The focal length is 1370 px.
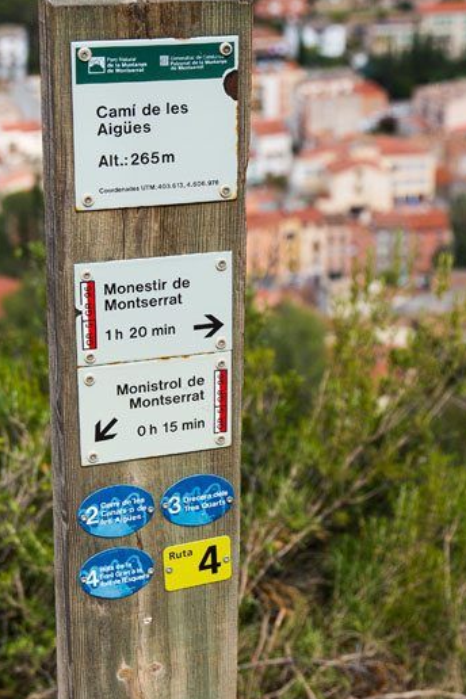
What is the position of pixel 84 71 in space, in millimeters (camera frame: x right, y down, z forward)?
(-170, -320, 1637)

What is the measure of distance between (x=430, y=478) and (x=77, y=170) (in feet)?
5.60

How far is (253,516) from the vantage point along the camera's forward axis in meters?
3.13

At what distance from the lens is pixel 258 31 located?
177ft

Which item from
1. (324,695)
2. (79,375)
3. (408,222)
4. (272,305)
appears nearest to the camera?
(79,375)

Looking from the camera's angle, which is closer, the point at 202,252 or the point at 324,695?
the point at 202,252

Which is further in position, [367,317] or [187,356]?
[367,317]

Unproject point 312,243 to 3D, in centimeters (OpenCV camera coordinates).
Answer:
(205, -272, 3570)

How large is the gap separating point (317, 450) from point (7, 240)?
22341mm

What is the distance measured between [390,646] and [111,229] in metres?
1.69

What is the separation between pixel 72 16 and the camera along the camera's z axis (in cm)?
161

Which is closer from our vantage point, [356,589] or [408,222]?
[356,589]

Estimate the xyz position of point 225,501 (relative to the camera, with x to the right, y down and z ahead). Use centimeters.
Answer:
(-1, 21, 188)

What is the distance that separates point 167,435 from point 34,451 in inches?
53.9

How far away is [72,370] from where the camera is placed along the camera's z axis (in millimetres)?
1737

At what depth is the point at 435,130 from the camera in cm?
4634

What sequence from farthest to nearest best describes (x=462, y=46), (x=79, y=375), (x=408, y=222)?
1. (x=462, y=46)
2. (x=408, y=222)
3. (x=79, y=375)

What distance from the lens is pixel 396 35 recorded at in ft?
198

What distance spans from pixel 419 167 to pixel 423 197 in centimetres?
102

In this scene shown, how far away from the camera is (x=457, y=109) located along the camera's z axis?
4865cm

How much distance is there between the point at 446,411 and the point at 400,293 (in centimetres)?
268

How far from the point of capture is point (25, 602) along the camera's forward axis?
3.04 meters

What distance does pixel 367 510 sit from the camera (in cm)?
348
